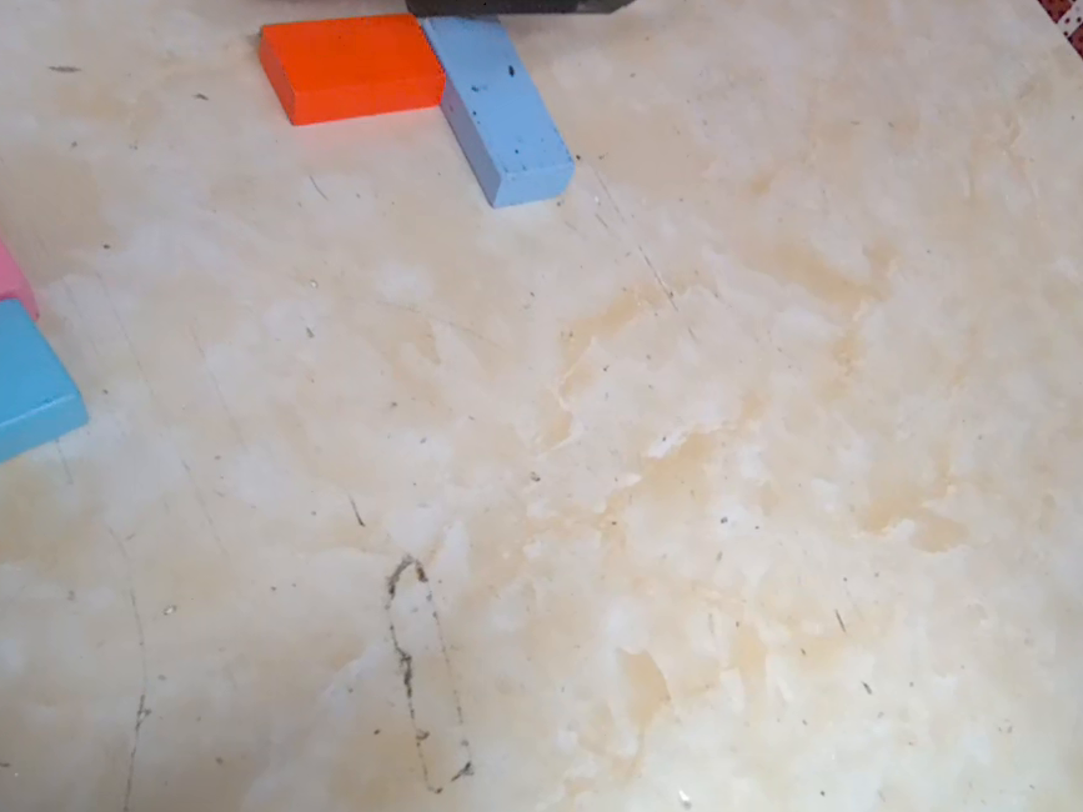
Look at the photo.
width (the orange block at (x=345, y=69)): 29 mm
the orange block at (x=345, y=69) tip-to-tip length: 52 mm
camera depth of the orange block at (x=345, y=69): 257 mm
